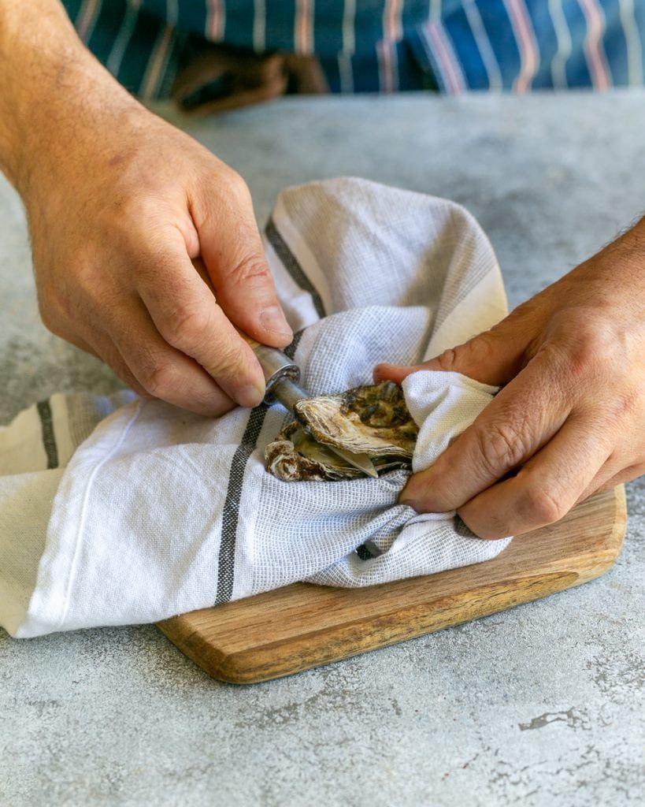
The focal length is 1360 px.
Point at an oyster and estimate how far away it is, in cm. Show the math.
Pixel: (346, 433)
Edge pixels: (265, 457), (409, 414)
Size in pixels = √((409 - 265)² + (457 - 414)²) = 150 px
True size ≈ 6.8 cm
Depth = focal length · true size / size in pixels = 1360 · 6.8 / 150 = 61.7 cm
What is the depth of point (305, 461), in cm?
60.1
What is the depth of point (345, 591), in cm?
60.8
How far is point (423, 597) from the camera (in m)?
0.599
